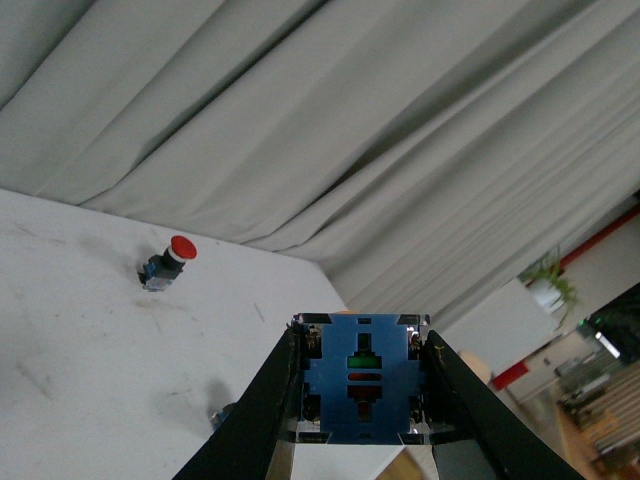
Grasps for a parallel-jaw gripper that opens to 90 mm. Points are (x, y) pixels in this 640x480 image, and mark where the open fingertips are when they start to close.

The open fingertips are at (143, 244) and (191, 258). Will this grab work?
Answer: Yes

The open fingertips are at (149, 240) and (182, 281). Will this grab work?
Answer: Yes

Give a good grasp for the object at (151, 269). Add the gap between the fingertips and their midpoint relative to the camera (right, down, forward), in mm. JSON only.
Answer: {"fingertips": [[153, 244], [188, 275]], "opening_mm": 59, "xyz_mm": [-193, 18, 514]}

